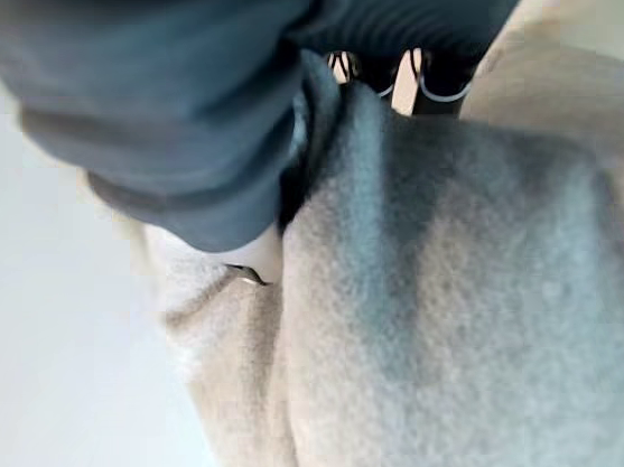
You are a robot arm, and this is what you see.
How long would a straight line from the point at x=462, y=95 to the point at x=481, y=380 be?
[A] 77 mm [B] 16 mm [C] 35 mm
A
Tell me the distance from the viewpoint to the point at x=508, y=355.
[A] 29 mm [B] 69 mm [C] 45 mm [D] 106 mm
B
Tell me the distance from the viewpoint to the point at x=569, y=405.
[A] 90 mm [B] 62 mm
B
I want to know how far the point at x=481, y=380 is from the camera.
[A] 108 mm [B] 172 mm [C] 68 mm [D] 274 mm
C
how far is it the point at x=426, y=339 to the point at x=457, y=341
6 mm
Going by depth from the camera, is the point at x=462, y=95 the nearer one relative to the point at x=576, y=411?
[A] No [B] Yes
A
